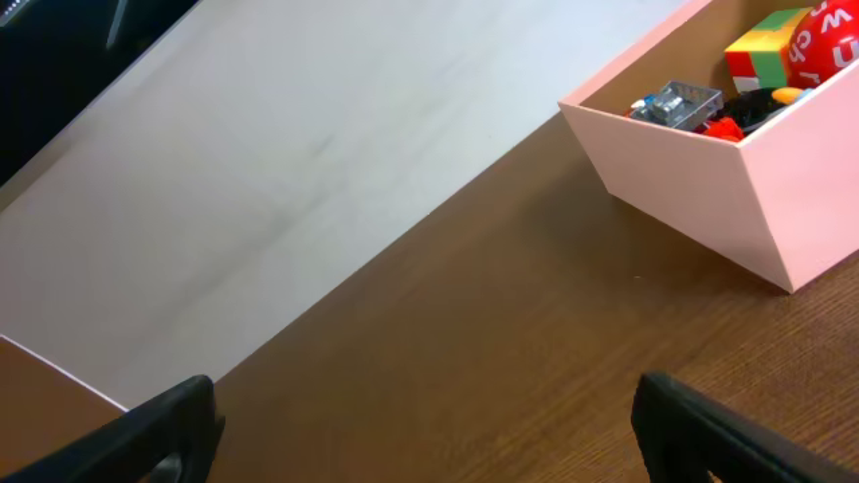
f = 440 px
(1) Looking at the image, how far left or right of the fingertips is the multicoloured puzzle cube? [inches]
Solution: 9.8 to the right
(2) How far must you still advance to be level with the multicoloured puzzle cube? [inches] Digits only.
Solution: 11.3
